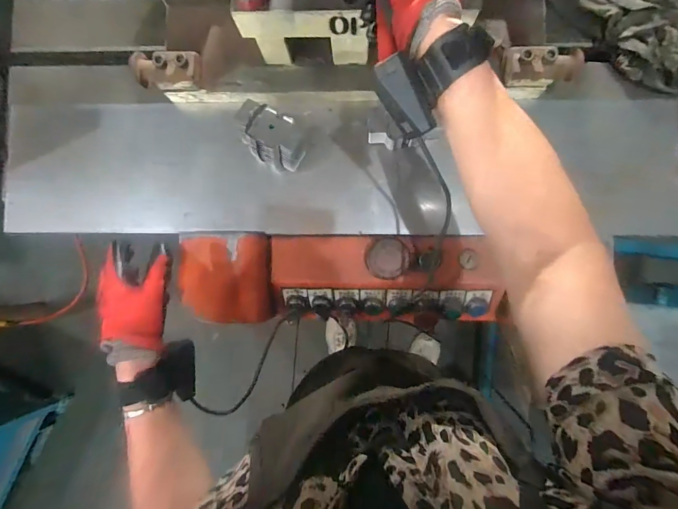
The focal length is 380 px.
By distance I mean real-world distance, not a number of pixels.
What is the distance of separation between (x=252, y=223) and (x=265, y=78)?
21.3 cm

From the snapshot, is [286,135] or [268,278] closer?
[286,135]

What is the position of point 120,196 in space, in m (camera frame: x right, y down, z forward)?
(-0.335, -0.089, 0.586)

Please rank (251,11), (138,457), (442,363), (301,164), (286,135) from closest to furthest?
(138,457) → (251,11) → (286,135) → (301,164) → (442,363)

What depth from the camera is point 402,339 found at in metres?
1.35

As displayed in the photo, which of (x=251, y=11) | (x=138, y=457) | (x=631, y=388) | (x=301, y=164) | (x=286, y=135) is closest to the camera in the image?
(x=631, y=388)

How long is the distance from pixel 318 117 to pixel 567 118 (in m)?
0.39

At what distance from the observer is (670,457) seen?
0.19 meters

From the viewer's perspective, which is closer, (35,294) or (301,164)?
(301,164)

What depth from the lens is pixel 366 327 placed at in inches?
54.89

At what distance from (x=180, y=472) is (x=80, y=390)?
1.36 meters

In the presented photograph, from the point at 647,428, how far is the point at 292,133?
18.37 inches

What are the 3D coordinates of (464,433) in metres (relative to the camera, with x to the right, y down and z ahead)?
(0.087, 0.123, 0.263)

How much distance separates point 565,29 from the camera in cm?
57.1

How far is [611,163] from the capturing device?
57.4 centimetres

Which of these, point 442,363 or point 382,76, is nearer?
point 382,76

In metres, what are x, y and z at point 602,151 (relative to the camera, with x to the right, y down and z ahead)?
(0.399, -0.156, 0.578)

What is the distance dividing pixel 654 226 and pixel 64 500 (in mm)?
2080

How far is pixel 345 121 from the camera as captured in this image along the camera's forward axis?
56.2 centimetres

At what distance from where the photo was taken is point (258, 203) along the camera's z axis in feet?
1.92

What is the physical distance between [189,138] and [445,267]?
1.421ft

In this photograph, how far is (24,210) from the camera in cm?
57.8

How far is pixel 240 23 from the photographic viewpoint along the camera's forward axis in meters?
0.47
